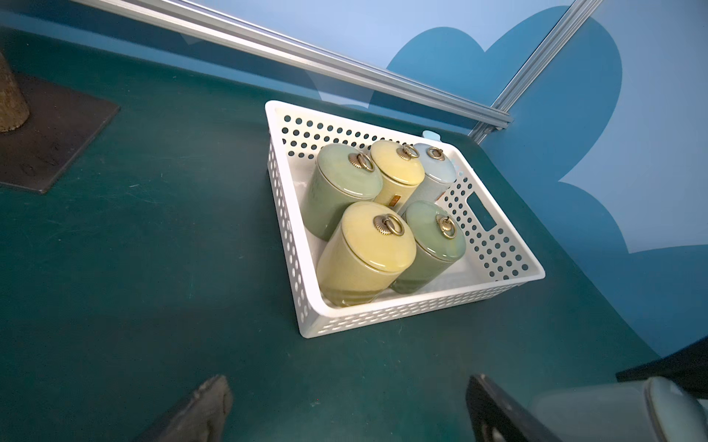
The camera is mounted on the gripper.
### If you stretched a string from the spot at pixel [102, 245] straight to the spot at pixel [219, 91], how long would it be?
0.282 m.

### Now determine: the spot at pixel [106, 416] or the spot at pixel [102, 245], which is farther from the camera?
The spot at pixel [102, 245].

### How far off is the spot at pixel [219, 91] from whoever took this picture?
0.386 m.

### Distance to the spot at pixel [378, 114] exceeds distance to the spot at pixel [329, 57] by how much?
0.157 m.

